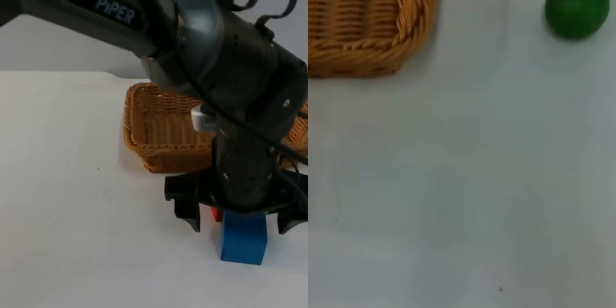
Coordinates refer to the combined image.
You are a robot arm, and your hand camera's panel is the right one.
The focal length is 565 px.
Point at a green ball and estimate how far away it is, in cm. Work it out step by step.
Location: (577, 6)
Endpoints: (544, 7), (609, 7)
Apparent size = 609 - 544 = 65 px
Real size ≈ 4.4 cm
Distance = focal length * real size / apparent size = 565 * 4.4 / 65 = 38.2 cm
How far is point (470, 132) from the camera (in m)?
0.397
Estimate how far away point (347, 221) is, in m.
0.380
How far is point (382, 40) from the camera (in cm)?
34.4
